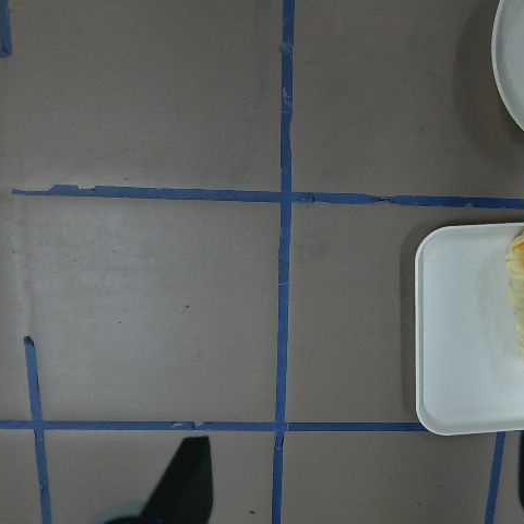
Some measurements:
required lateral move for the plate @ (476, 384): Right
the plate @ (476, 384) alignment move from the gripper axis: 14.6 cm to the right and 10.5 cm down
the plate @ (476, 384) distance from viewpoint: 53.1 cm
